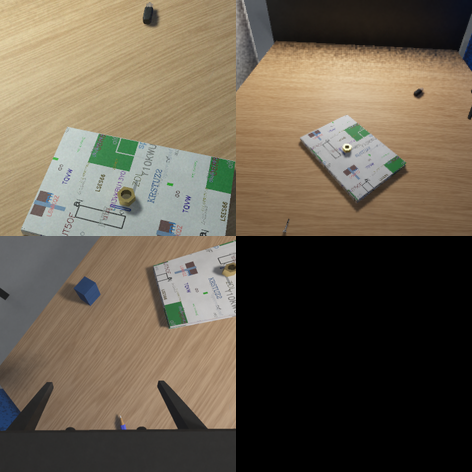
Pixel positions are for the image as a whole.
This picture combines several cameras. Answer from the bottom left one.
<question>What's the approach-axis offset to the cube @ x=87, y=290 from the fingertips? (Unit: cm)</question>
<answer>About 22.9 centimeters along the axis.</answer>
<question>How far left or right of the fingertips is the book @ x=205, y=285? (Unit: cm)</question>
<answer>19.1 centimeters to the right.</answer>
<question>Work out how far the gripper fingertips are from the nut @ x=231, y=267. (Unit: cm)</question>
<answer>32.1 centimeters in a straight line.</answer>
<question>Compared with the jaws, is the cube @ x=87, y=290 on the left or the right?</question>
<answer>It's left for the cube @ x=87, y=290.</answer>
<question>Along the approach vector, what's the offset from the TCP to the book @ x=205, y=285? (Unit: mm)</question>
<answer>The book @ x=205, y=285: 189 millimeters.</answer>
